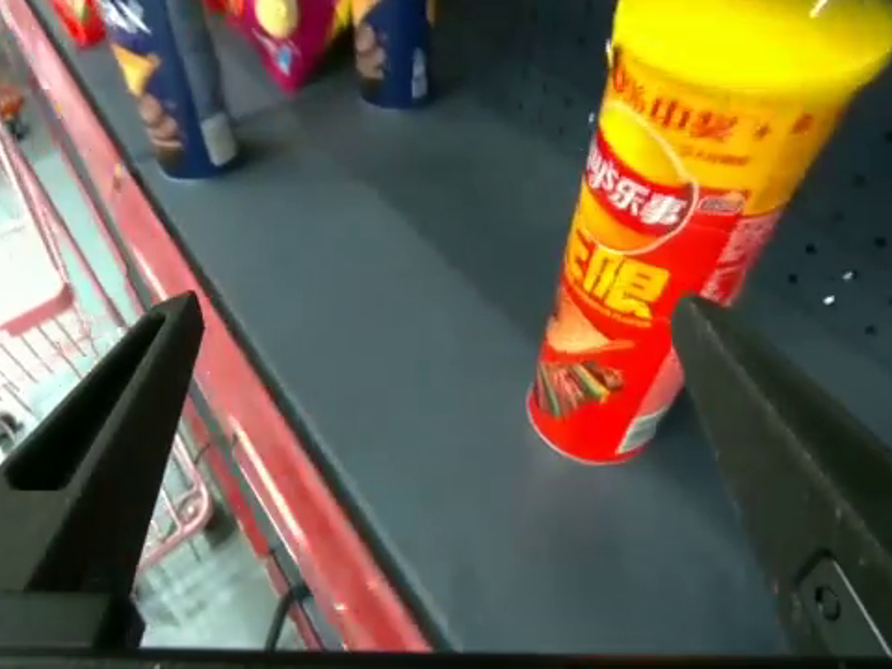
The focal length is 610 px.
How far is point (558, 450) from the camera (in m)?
0.315
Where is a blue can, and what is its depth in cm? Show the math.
Location: (158, 34)
Opposite edges: (135, 94), (219, 70)
Size in pixels = √((219 − 135)² + (94 − 70)²) = 87 px
Physical size ≈ 5.8 cm
Distance = focal length × physical size / size in pixels = 610 × 5.8 / 87 = 40.7 cm
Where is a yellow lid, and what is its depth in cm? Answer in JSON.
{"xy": [770, 47], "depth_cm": 14.4}
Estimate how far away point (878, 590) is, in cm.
7.0
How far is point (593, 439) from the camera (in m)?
0.290
